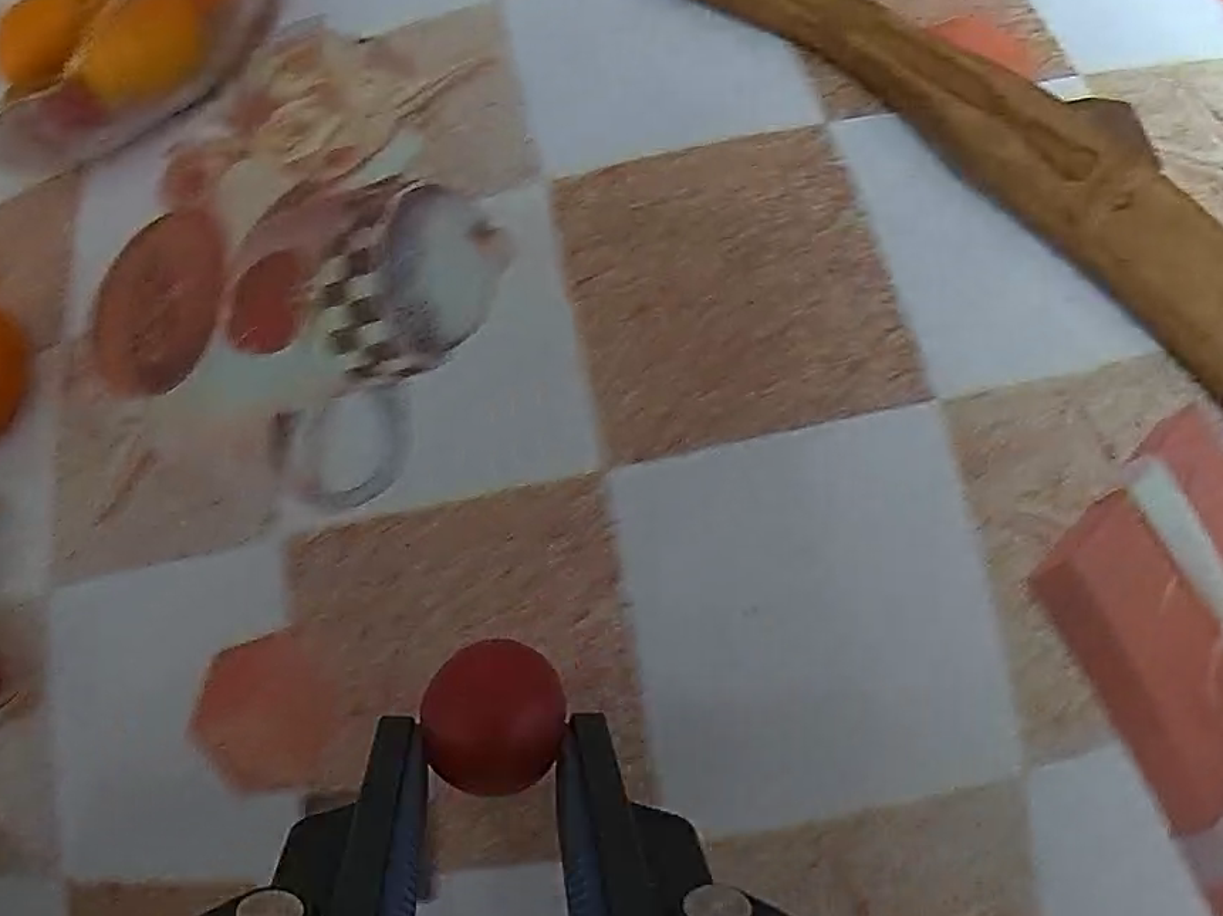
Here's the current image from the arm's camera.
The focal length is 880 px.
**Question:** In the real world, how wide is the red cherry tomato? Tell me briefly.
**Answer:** I'd say 0.020 m.

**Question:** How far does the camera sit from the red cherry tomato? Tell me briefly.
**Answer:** I'd say 0.113 m.

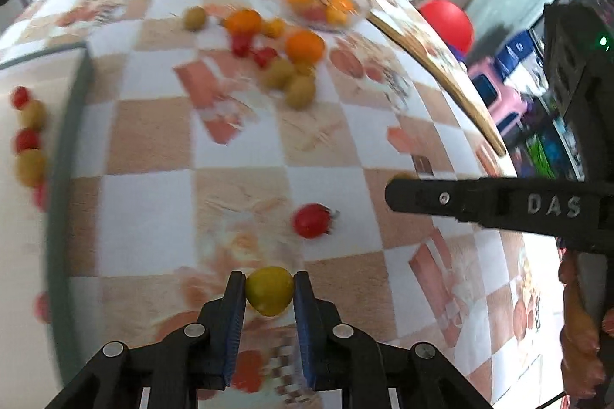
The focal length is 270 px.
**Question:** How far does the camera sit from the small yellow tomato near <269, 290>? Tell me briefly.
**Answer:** I'd say 0.110 m.

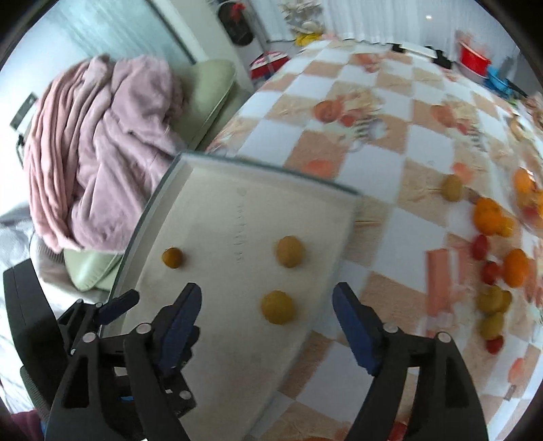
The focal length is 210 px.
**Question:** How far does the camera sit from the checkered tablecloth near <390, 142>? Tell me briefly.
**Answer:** I'd say 0.190 m.

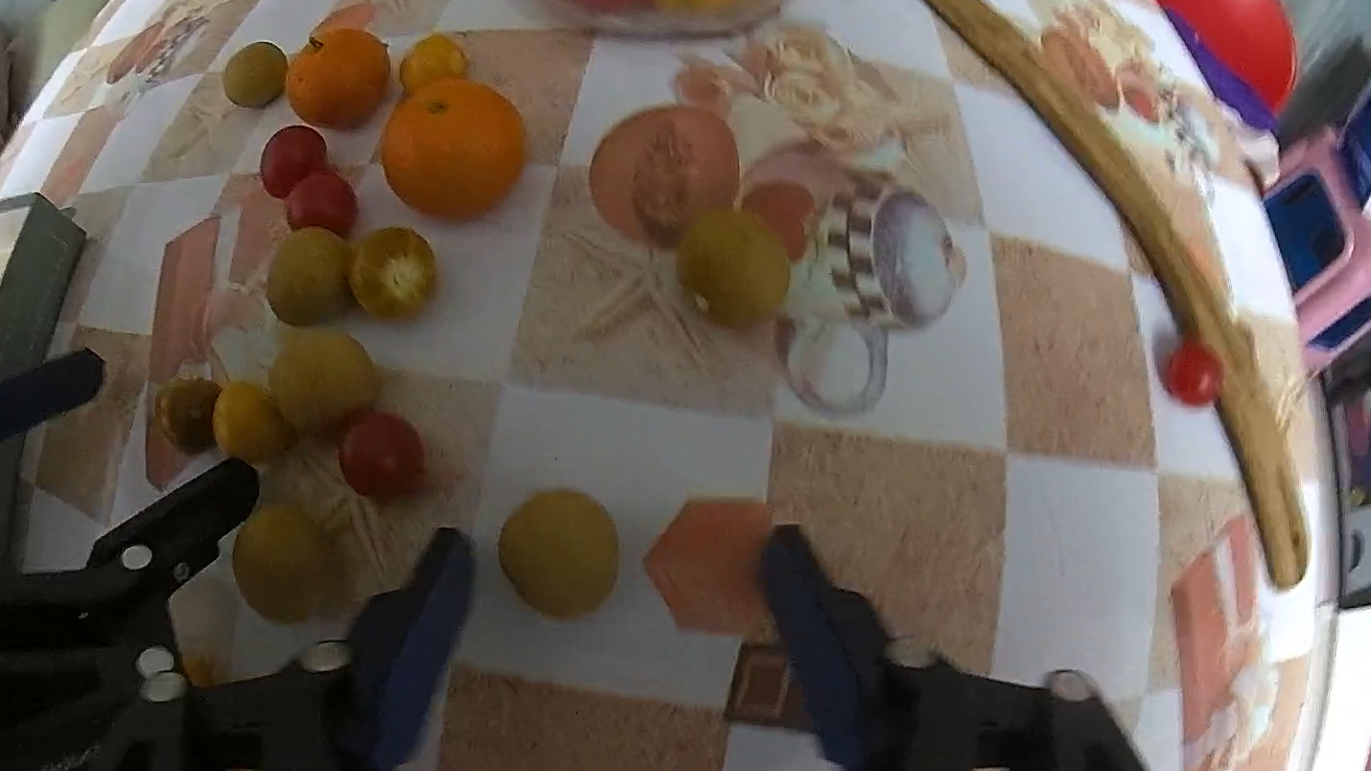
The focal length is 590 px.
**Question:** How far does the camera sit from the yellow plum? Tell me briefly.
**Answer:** I'd say 0.108 m.

